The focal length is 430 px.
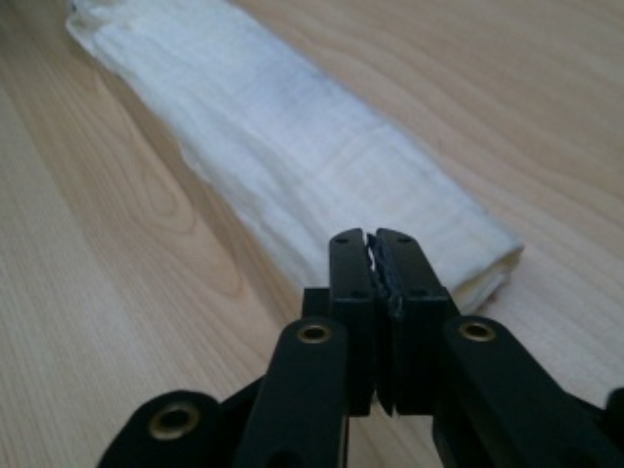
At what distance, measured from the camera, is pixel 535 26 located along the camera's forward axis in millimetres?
206

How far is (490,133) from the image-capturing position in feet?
0.579

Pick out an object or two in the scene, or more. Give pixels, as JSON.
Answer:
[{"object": "cloth", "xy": [311, 147]}]

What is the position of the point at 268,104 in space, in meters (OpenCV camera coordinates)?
(-0.019, -0.056, 0.185)

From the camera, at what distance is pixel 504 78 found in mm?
191

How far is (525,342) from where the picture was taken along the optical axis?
13.2 centimetres

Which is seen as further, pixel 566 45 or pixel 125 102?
pixel 125 102

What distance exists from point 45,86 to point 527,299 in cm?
26.3

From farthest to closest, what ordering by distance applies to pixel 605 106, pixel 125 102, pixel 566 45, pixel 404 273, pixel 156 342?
pixel 125 102, pixel 566 45, pixel 605 106, pixel 156 342, pixel 404 273

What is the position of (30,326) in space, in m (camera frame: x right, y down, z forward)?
(-0.105, 0.035, 0.163)

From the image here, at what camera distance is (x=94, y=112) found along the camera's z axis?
8.75 inches

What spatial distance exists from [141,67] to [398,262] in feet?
0.613

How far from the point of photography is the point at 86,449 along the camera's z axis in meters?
0.137

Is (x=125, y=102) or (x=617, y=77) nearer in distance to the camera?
(x=617, y=77)

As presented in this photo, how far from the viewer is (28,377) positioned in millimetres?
153

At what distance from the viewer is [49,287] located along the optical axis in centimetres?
17.1

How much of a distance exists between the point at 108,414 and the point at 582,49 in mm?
250

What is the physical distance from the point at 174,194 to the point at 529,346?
14.9cm
